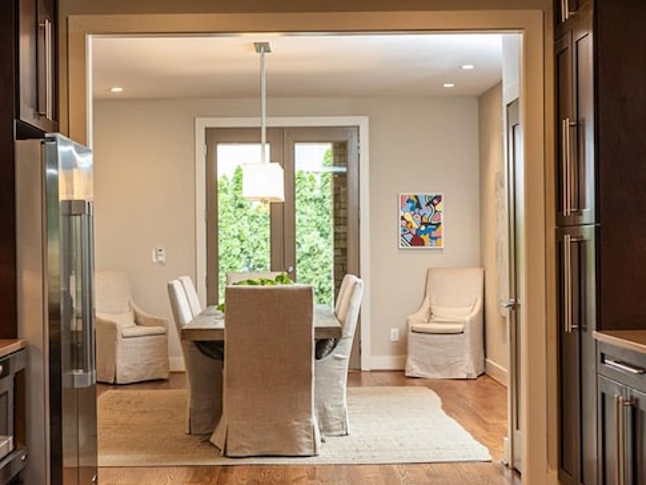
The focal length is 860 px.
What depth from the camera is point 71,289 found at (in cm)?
356

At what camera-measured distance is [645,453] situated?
322 centimetres

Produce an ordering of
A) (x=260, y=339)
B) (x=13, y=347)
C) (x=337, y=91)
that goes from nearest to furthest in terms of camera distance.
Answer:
(x=13, y=347)
(x=260, y=339)
(x=337, y=91)

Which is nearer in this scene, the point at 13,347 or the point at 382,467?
the point at 13,347

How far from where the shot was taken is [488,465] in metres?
4.84

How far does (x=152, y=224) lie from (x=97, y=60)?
2.19 m

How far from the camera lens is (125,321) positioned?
310 inches

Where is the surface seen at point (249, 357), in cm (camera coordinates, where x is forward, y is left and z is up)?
(486, 41, -65)

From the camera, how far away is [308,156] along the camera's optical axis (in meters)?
8.29

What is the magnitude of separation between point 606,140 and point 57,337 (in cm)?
242

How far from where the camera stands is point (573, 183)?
401cm

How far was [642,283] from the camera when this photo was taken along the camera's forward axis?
12.1ft

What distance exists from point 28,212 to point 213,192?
15.9ft

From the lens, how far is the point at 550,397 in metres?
4.26

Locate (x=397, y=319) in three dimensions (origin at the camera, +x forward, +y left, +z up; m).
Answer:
(8.30, -0.71, -0.73)

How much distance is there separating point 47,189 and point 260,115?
196 inches

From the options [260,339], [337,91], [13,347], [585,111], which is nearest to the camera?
[13,347]

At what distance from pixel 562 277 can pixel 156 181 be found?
4.92m

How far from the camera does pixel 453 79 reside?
7378mm

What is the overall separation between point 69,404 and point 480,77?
16.1 feet

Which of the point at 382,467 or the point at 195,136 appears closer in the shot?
the point at 382,467

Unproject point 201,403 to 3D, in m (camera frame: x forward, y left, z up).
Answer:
(5.59, 0.79, -1.05)

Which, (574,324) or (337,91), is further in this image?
(337,91)
